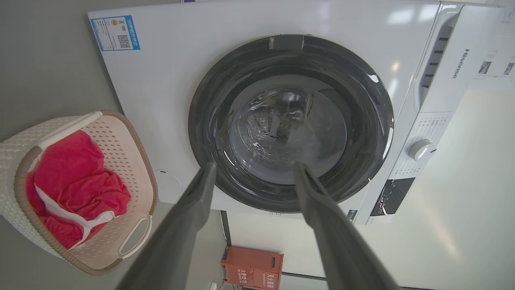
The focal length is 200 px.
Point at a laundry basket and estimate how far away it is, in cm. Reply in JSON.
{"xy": [97, 256], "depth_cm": 38.6}
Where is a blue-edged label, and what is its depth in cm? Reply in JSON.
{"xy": [113, 28], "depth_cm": 41.8}
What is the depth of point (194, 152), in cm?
54.1
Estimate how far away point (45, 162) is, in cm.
35.7
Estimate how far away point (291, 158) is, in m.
0.567
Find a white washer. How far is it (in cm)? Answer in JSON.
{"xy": [413, 37], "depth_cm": 35.4}
